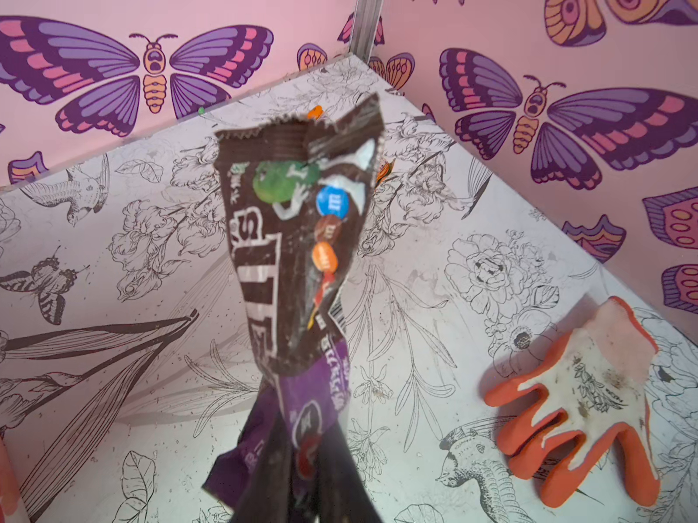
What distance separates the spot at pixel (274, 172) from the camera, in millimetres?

77 mm

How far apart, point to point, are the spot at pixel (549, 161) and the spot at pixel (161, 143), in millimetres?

571 mm

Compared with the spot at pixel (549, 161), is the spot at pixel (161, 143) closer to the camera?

yes

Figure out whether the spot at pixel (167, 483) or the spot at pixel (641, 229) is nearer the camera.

the spot at pixel (167, 483)

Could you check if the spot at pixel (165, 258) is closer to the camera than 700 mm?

yes

